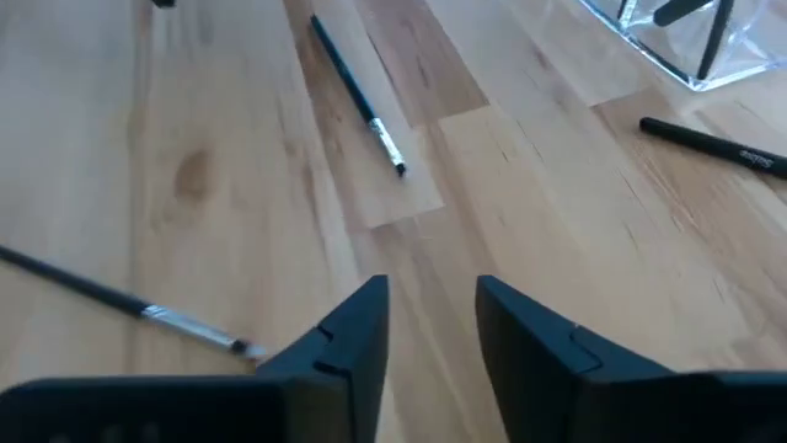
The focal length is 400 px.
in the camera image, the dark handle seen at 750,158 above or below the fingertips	above
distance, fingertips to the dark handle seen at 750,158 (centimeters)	16.0
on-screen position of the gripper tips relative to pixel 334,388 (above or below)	above
